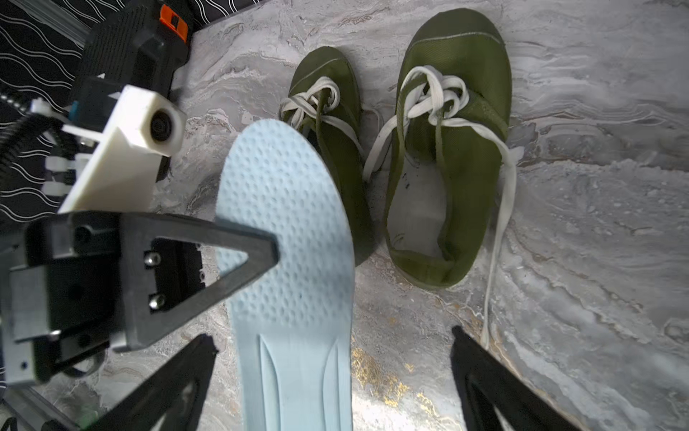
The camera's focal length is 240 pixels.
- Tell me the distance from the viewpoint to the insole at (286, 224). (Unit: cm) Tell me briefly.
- Close to 13.6 centimeters.
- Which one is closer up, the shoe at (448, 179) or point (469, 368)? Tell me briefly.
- Looks like point (469, 368).
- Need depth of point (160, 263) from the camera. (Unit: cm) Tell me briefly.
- 14.0 centimeters.
